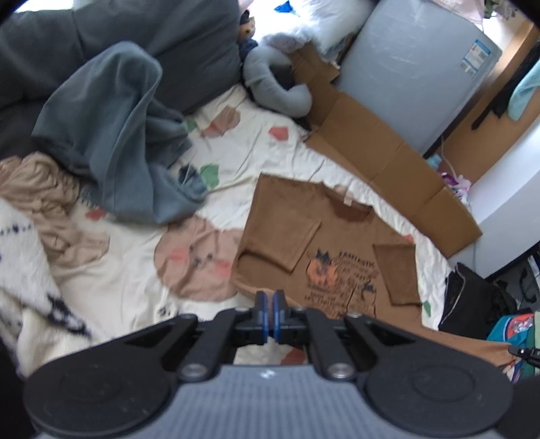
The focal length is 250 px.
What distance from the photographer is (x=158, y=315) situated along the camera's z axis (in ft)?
1.208

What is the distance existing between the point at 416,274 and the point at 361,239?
0.707ft

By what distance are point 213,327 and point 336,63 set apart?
0.913m

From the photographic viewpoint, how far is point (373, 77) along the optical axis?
0.672 m

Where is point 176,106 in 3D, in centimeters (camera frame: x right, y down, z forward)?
(-24.2, -34.8, 56.7)

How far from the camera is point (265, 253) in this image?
1.641ft

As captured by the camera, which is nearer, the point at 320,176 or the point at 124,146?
the point at 124,146

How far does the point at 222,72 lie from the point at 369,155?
581 mm

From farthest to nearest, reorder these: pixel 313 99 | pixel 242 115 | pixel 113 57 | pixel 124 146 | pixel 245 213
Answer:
pixel 313 99 > pixel 242 115 > pixel 245 213 > pixel 124 146 > pixel 113 57

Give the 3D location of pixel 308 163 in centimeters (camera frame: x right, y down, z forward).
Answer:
(12.9, -22.7, 73.5)

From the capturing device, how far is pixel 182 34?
16.50 inches

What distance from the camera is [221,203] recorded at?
0.548 m

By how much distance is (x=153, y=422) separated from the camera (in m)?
0.039

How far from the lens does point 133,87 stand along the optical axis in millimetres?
330

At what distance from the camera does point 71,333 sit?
0.789 feet

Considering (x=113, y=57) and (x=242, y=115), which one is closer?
(x=113, y=57)

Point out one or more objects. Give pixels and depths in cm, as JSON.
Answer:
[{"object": "cardboard", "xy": [388, 159], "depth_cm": 78.0}, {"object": "grey-blue garment", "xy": [118, 135], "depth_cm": 35.3}, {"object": "patterned bedsheet", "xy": [135, 280], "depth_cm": 37.6}]

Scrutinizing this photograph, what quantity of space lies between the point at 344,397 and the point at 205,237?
1.474ft
